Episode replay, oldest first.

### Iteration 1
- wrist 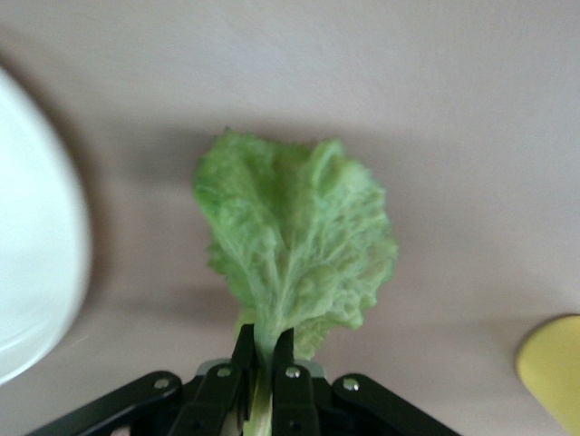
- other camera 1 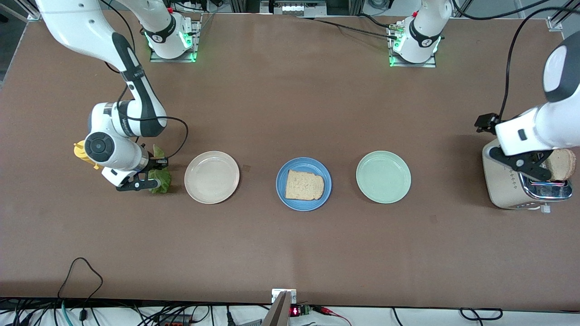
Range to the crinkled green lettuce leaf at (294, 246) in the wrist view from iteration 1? Around 14.2 centimeters.

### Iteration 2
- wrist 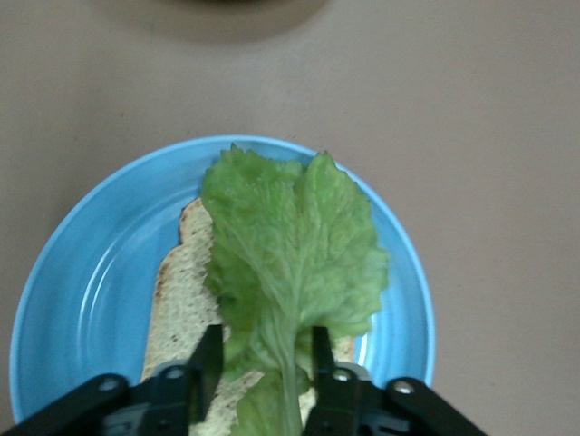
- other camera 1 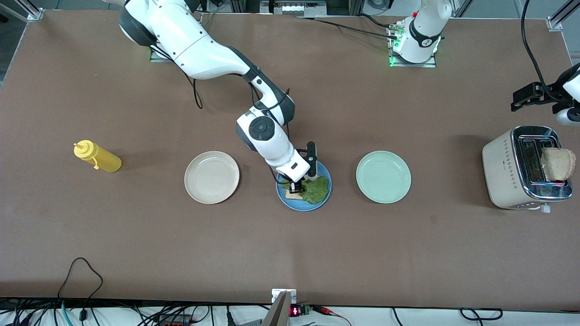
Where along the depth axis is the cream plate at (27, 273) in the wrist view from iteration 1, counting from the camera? Around 19.1 centimeters.
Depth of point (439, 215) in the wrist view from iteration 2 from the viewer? Around 22.8 centimeters.
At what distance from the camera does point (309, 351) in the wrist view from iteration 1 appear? Around 15.2 centimeters.
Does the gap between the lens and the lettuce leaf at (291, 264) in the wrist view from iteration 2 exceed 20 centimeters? No.
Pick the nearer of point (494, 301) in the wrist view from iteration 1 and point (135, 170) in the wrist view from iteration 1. Point (135, 170) in the wrist view from iteration 1.
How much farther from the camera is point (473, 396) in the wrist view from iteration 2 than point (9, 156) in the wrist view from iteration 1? 4.0 centimeters.
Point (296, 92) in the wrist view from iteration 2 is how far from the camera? Around 22.4 centimeters.
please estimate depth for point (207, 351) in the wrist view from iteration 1 Around 21.7 centimeters.
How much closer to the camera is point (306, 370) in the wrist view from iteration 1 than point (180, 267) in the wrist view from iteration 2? 5.5 centimeters.
